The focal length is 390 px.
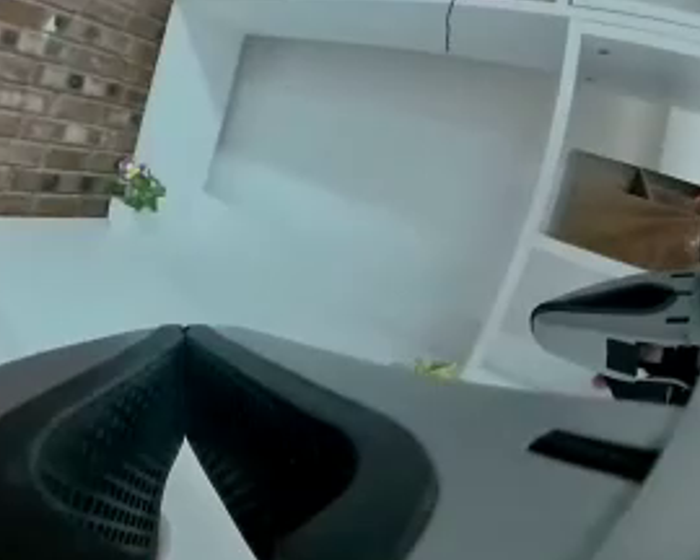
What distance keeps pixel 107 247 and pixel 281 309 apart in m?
0.321

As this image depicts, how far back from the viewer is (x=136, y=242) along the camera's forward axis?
2.216 ft

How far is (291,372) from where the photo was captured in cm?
9.4

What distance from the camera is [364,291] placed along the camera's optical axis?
88.0 cm

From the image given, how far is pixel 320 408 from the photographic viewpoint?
0.270ft

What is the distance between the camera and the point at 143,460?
9.4cm

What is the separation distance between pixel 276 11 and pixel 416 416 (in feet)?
2.350

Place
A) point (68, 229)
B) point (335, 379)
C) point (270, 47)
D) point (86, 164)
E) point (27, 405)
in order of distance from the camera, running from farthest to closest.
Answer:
point (270, 47)
point (86, 164)
point (68, 229)
point (335, 379)
point (27, 405)

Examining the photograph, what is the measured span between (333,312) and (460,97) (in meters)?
0.459

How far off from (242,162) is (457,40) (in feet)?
1.902

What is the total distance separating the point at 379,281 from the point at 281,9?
567 millimetres

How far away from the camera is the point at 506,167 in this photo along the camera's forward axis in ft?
2.413

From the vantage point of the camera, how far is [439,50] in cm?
65.9

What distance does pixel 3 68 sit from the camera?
17.43 inches

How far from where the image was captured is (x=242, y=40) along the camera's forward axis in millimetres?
817

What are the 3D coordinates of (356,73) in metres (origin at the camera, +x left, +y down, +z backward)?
(-0.039, -0.425, -0.787)

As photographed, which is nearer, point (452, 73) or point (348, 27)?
point (348, 27)

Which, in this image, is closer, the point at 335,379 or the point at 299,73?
the point at 335,379

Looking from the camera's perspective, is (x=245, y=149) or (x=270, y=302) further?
(x=245, y=149)

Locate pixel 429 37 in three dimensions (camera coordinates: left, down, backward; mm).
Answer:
(-157, -374, -595)

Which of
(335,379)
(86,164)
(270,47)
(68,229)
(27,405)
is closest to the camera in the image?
(27,405)

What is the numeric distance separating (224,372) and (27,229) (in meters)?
0.659

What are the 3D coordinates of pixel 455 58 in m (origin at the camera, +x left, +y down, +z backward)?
(-0.229, -0.398, -0.714)
